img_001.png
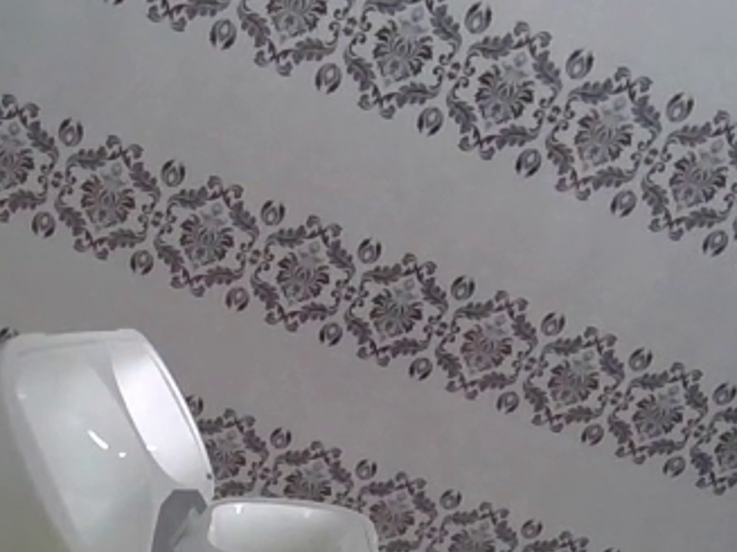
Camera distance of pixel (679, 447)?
58.1 centimeters.

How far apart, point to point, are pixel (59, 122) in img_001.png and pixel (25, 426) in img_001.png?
45.2 centimeters.

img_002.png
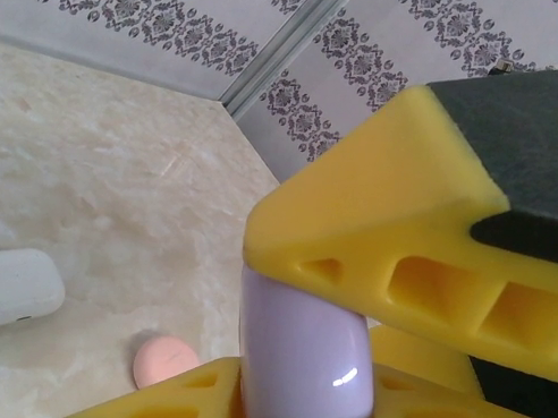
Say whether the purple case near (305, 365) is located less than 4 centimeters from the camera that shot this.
No.

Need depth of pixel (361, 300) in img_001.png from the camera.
53.2 centimeters.

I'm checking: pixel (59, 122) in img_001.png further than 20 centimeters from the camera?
Yes.

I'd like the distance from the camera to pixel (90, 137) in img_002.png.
43.3 centimeters.

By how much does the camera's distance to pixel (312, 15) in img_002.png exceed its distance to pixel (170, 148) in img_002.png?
18.5 centimeters.

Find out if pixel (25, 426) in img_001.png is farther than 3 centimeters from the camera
Yes.

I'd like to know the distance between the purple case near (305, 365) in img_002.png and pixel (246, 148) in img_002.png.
63.9 centimeters.

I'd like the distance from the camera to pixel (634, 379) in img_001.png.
56.3 centimeters.

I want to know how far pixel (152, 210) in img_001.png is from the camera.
50.3 centimeters.

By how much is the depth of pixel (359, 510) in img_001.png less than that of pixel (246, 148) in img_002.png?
11.5 centimeters.

